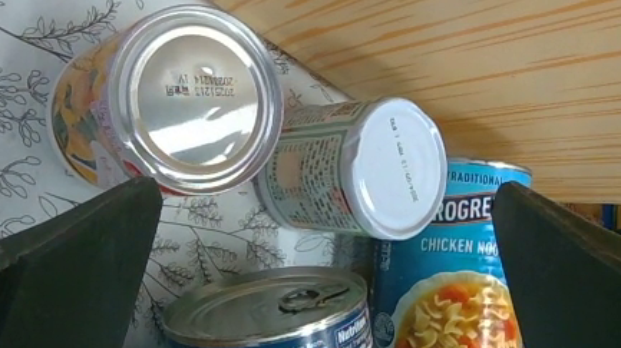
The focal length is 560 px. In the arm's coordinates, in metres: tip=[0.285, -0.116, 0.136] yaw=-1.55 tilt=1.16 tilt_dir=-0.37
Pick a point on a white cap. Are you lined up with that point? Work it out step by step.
White cap: pixel (395, 182)
Going straight down, the gripper lands at: (221, 193)
Error right in the picture ~ 0.091 m
Error up in the picture ~ 0.005 m
Picture right, in the arm's axes = (cos(yaw), sin(yaw)) = (cos(-1.55), sin(-1.55)) = (0.021, -1.000)
Picture up, in the arm's axes = (-sin(yaw), cos(yaw)) = (1.000, 0.021)
Move = error right * picture right + error up * picture up = 0.091 * (0.021, -1.000) + 0.005 * (1.000, 0.021) = (0.007, -0.091) m
Target = tip + move = (0.285, -0.116) + (0.007, -0.091) = (0.292, -0.207) m
Length of the move = sqrt(0.007**2 + (-0.091)**2) = 0.091 m
Lined up (within 0.02 m)? 0.091 >= 0.02, so no
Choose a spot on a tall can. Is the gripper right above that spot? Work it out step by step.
Tall can: pixel (446, 325)
Going straight down, the gripper lands at: (221, 193)
Error right in the picture ~ 0.130 m
Error up in the picture ~ -0.064 m
Picture right, in the arm's axes = (cos(yaw), sin(yaw)) = (cos(-1.55), sin(-1.55)) = (0.021, -1.000)
Picture up, in the arm's axes = (-sin(yaw), cos(yaw)) = (1.000, 0.021)
Move = error right * picture right + error up * picture up = 0.130 * (0.021, -1.000) + (-0.064) * (1.000, 0.021) = (-0.061, -0.131) m
Target = tip + move = (0.285, -0.116) + (-0.061, -0.131) = (0.224, -0.247) m
Length of the move = sqrt((-0.061)**2 + (-0.131)**2) = 0.145 m
Lined up (within 0.02 m)? 0.145 >= 0.02, so no
